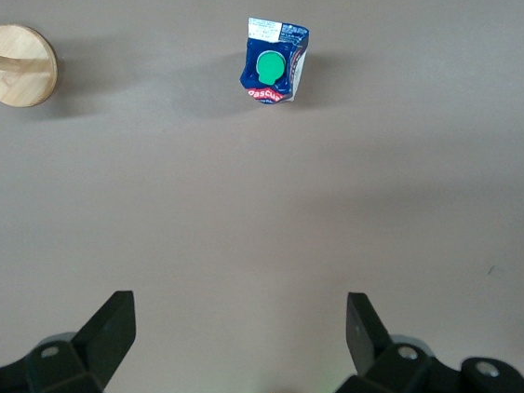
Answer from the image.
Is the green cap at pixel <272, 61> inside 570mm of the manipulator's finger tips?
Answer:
yep
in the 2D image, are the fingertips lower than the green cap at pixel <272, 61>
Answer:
yep
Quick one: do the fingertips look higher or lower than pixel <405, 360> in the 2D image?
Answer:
higher
